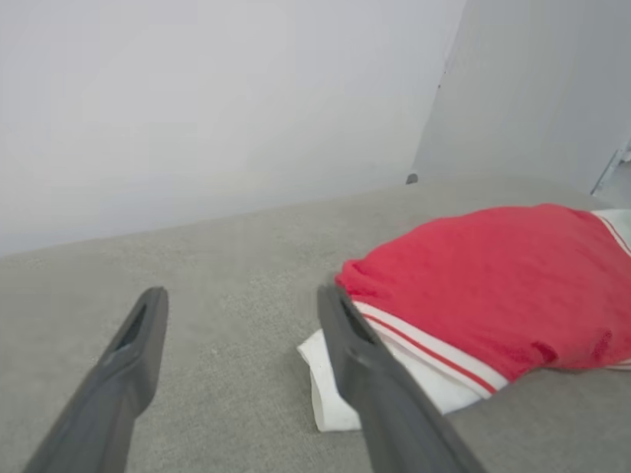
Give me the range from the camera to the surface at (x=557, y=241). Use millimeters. 345 mm
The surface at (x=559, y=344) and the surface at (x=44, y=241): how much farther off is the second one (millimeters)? 185 mm
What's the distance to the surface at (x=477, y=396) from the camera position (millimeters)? 246 mm
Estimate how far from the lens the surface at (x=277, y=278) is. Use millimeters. 336 mm
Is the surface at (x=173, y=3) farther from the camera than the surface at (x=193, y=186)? Nope
